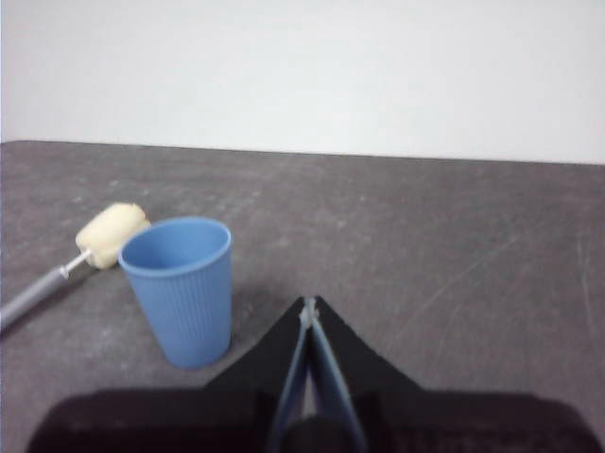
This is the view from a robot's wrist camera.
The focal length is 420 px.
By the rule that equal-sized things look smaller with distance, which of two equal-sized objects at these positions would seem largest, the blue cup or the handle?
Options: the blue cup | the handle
the blue cup
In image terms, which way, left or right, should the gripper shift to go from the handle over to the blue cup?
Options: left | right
right
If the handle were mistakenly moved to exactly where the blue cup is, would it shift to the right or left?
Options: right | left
right
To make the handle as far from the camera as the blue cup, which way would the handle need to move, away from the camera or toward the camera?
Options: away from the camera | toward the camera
toward the camera
